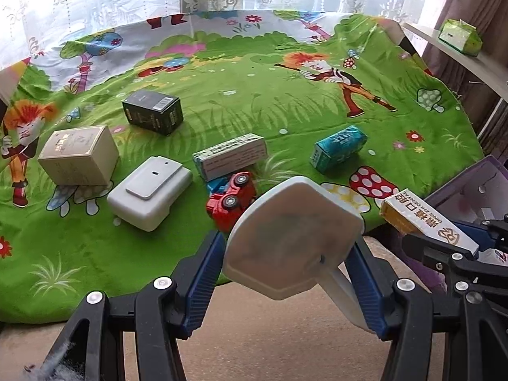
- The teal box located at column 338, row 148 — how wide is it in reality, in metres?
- Approx. 0.035 m
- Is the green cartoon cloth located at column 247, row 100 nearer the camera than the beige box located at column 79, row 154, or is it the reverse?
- The beige box
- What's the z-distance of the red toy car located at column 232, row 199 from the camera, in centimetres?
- Approx. 20.9 cm
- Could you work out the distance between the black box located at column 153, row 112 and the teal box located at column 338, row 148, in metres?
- Approx. 0.230 m
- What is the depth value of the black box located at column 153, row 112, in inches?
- Approx. 11.0 in
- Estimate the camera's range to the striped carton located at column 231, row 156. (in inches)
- Approx. 9.8 in
